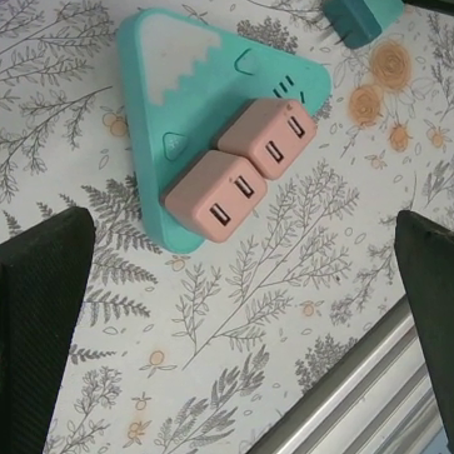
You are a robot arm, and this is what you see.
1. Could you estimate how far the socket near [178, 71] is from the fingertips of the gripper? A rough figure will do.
From the end effector fingertips to the socket near [178, 71] it is 0.14 meters.
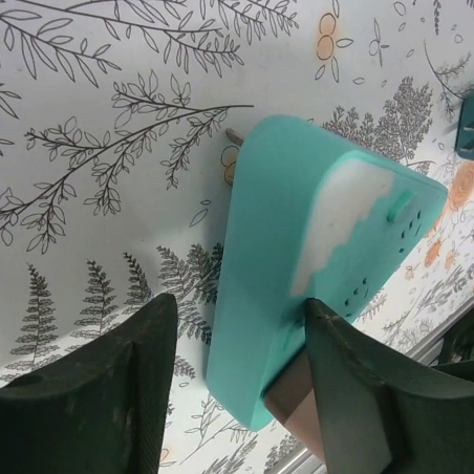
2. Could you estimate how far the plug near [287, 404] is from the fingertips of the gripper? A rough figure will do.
From the end effector fingertips to the plug near [287, 404] it is 0.04 meters.
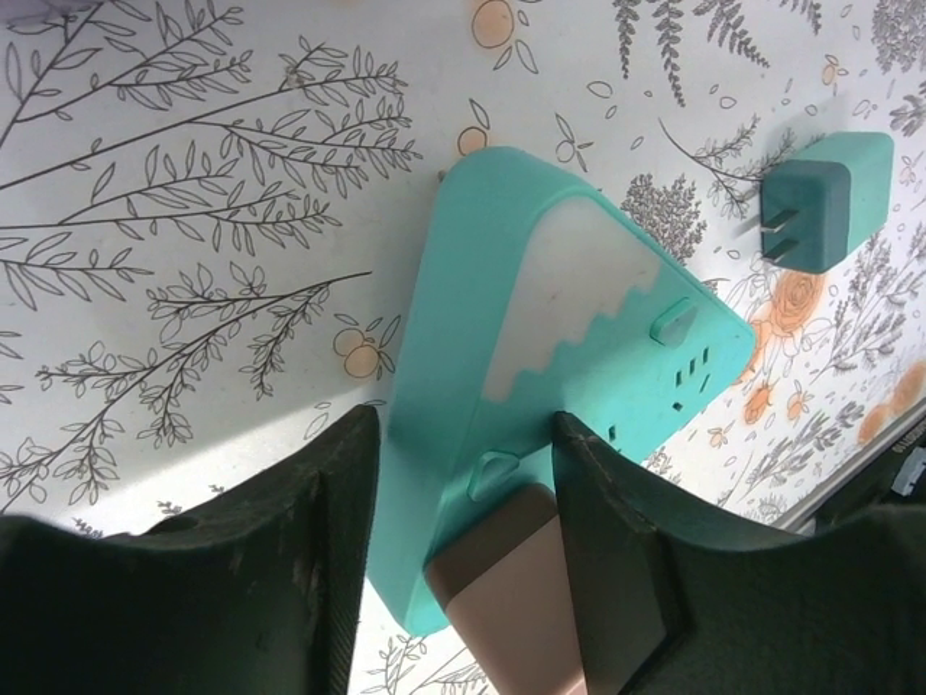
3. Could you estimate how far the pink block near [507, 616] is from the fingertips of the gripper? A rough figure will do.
From the end effector fingertips to the pink block near [507, 616] it is 0.05 meters.
